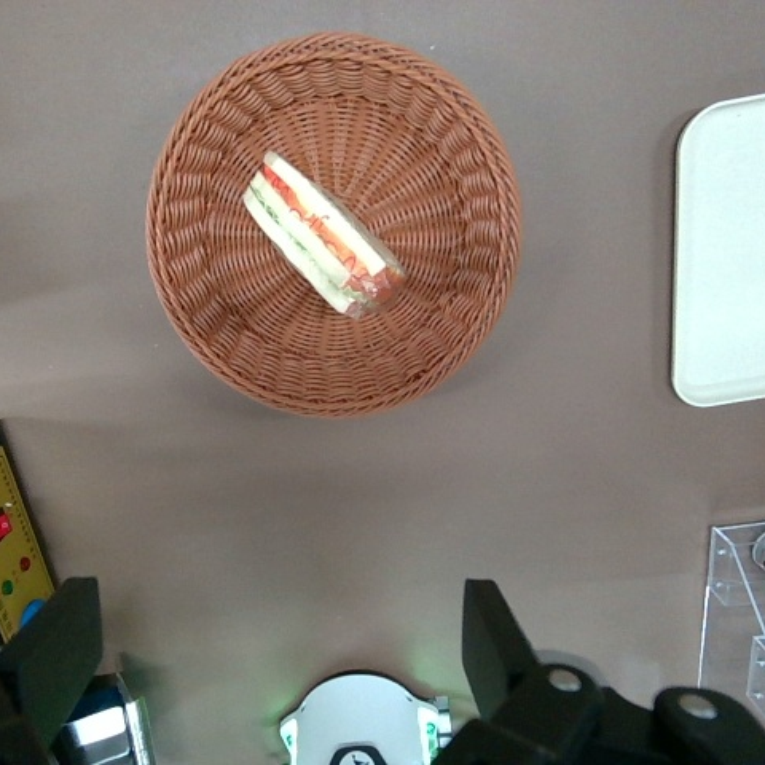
Of the two objects, the sandwich and the round reddish-brown wicker basket seen at (x=203, y=305), the one with the shorter real length is the sandwich.
In this photo, the way the cream tray seen at (x=761, y=239) must go, left or right, to reach the sandwich is left.
The sandwich sits, compared with the round reddish-brown wicker basket seen at (x=203, y=305), to the right in the photo.
